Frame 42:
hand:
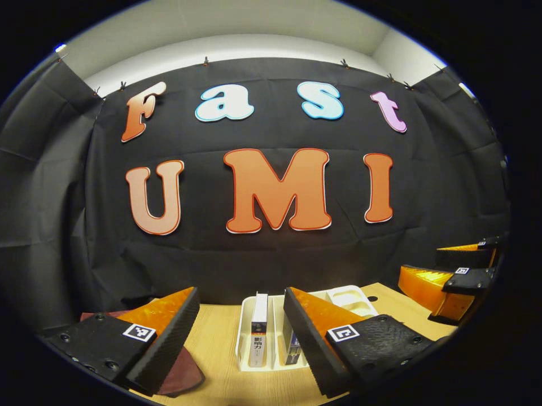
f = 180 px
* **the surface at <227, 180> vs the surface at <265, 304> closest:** the surface at <265, 304>
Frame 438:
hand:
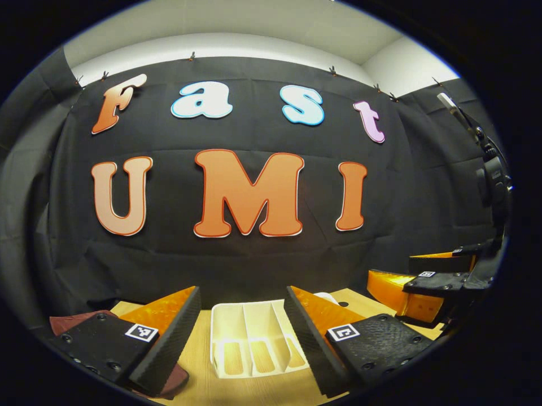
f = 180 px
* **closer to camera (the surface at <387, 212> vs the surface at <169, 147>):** the surface at <169, 147>
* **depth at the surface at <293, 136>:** 63 cm
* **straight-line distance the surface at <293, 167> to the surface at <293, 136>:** 14 cm
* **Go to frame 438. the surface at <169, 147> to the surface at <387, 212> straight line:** 101 cm
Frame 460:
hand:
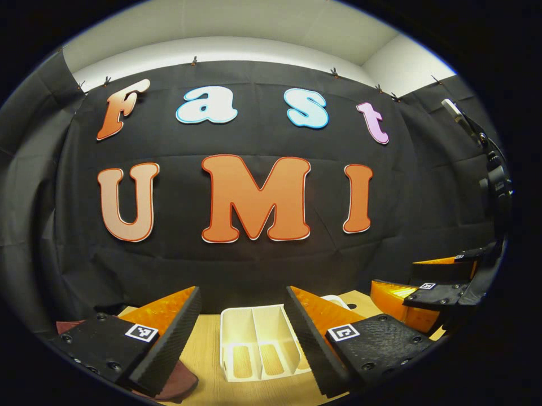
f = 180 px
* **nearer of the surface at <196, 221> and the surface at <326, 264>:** the surface at <196, 221>
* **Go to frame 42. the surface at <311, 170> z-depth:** 61 cm
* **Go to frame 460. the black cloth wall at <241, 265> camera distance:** 59 cm
